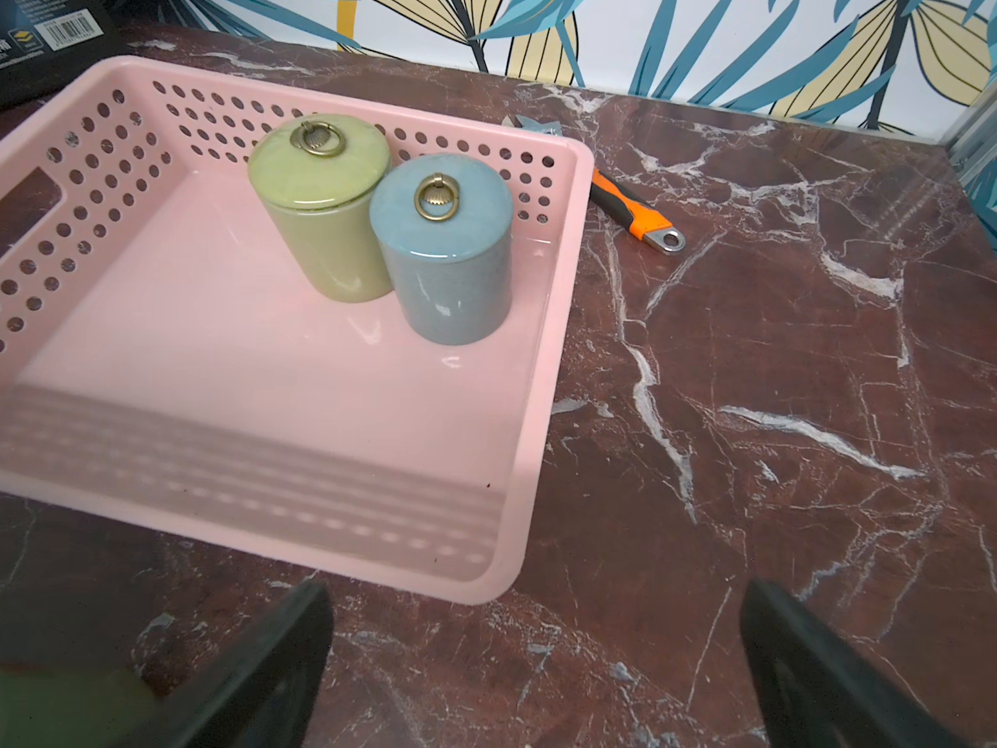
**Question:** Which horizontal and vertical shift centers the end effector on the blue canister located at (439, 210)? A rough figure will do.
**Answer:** 5 centimetres left, 5 centimetres up

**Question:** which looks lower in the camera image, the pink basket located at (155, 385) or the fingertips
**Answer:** the fingertips

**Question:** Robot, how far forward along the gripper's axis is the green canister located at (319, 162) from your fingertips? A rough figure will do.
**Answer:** 20 centimetres

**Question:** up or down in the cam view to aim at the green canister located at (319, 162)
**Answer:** up

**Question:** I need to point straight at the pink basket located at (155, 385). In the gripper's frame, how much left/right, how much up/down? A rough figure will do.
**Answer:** 24 centimetres left, 5 centimetres down

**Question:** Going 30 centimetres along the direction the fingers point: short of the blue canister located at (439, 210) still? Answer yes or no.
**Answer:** no

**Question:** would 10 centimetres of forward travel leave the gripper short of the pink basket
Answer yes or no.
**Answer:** yes

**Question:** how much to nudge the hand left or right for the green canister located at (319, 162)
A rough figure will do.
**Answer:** 12 centimetres left

